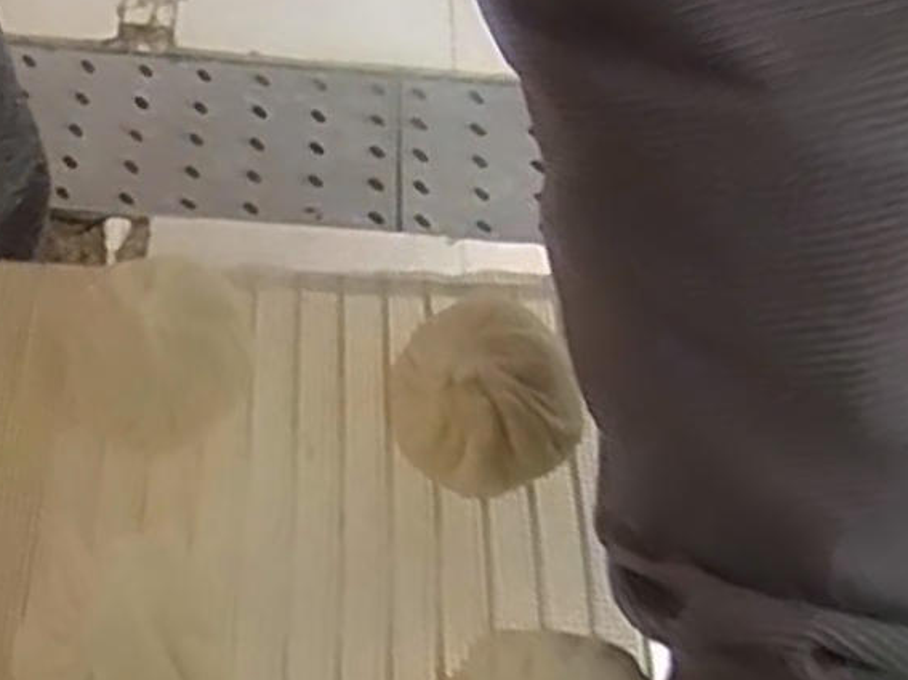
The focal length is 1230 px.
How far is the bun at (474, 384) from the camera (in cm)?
35.5
